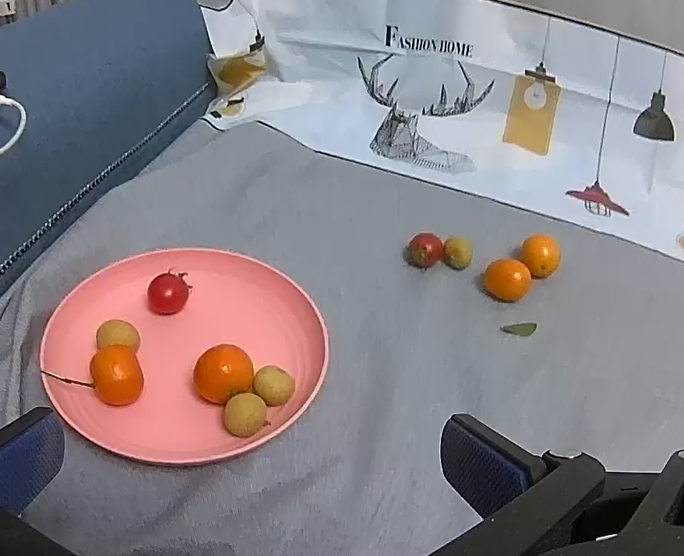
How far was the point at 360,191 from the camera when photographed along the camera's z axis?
1.964 ft

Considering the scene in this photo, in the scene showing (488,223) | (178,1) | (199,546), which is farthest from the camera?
(178,1)

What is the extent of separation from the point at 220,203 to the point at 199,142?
125 millimetres

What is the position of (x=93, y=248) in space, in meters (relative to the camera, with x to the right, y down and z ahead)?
(-0.204, -0.025, 0.450)

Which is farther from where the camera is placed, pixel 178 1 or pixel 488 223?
pixel 178 1

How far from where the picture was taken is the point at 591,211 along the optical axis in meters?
0.61

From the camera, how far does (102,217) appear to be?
0.48 m

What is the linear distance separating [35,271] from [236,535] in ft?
0.82

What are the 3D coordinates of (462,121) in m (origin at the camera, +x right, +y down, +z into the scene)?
(0.154, -0.195, 0.706)

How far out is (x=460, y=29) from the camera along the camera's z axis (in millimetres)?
683

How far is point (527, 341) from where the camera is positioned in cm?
45.7

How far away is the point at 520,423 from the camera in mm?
391

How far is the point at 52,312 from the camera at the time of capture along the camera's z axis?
39.0cm

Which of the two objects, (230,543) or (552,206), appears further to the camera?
(552,206)

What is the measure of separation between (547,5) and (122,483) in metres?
0.69

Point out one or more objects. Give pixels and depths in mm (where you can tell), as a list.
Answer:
- red fruit (168, 294): 419 mm
- printed cloth band (530, 108)
- pink plate (135, 433): 344 mm
- green fruit (460, 251): 516 mm
- small green leaf (518, 328): 468 mm

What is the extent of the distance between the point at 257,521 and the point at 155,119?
1.462 feet

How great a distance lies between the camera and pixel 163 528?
30.6 centimetres
